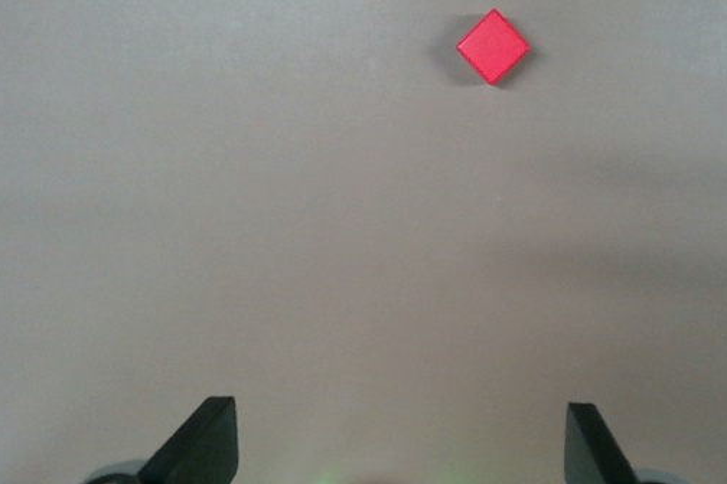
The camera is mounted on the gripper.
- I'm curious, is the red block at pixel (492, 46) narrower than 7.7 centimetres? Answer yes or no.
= yes
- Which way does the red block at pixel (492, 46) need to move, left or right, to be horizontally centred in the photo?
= left
